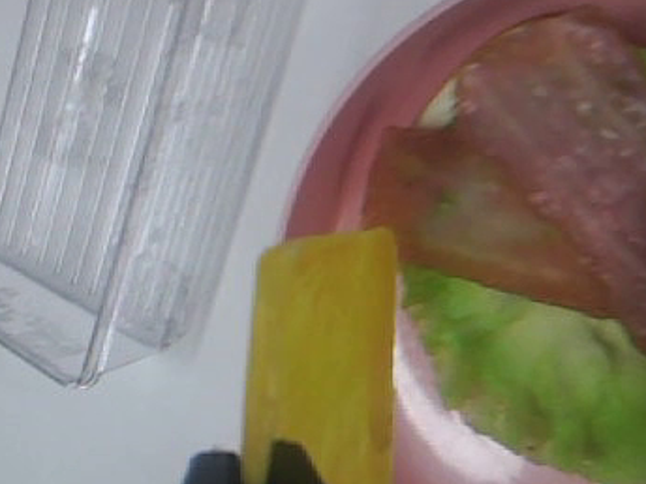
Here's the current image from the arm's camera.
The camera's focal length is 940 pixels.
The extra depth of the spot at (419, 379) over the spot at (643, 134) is 0.06 m.
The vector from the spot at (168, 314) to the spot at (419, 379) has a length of 0.11 m.
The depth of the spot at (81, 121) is 0.39 m.
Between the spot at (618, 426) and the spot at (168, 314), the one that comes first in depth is the spot at (618, 426).
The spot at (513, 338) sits 0.28 m from the camera.
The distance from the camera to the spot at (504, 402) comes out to 0.28 m.
